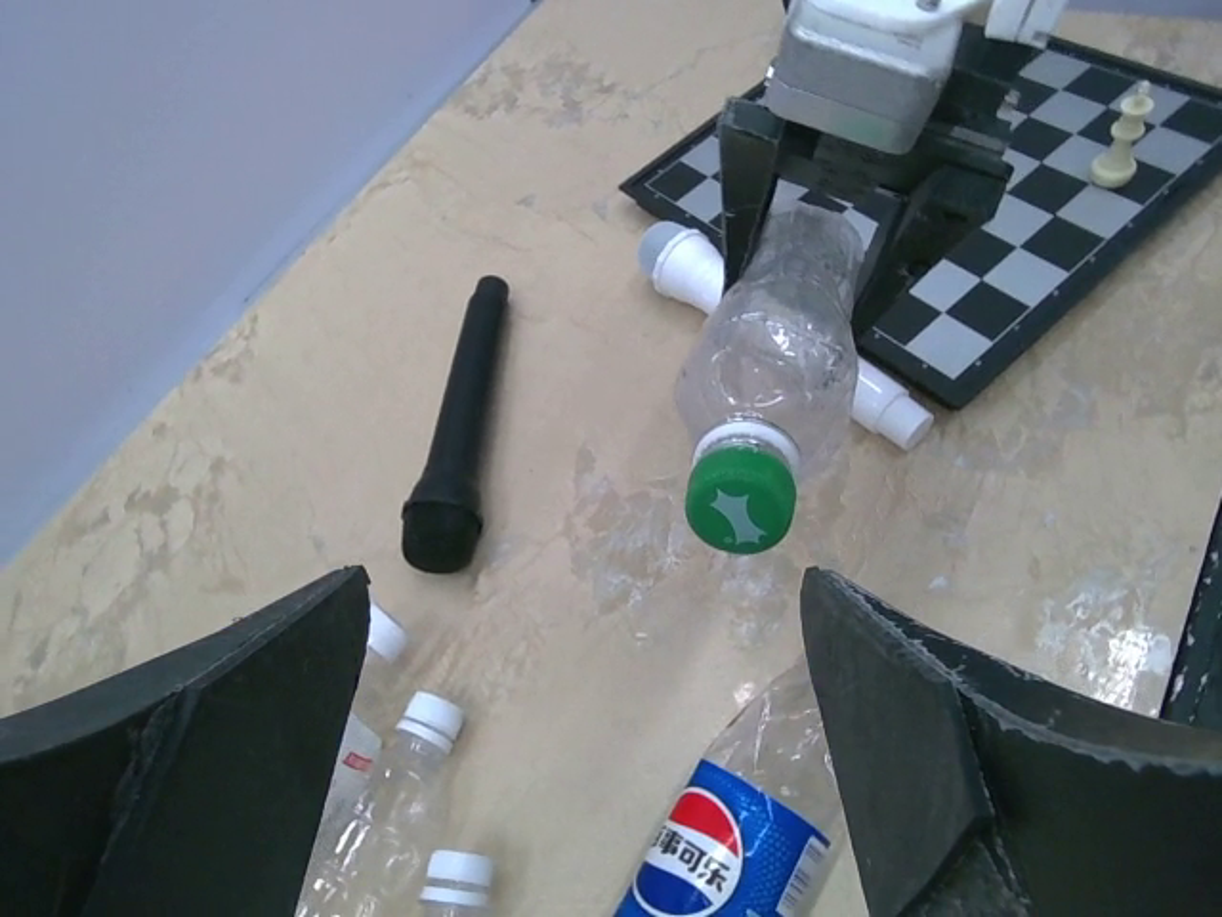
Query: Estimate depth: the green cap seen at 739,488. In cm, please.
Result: 19.9 centimetres
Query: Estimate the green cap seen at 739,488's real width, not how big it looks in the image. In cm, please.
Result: 2.9 centimetres
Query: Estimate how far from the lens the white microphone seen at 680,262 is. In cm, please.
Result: 49.9 centimetres
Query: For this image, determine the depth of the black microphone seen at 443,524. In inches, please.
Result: 17.1 inches
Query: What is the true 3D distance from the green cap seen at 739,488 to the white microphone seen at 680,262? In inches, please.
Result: 13.0 inches
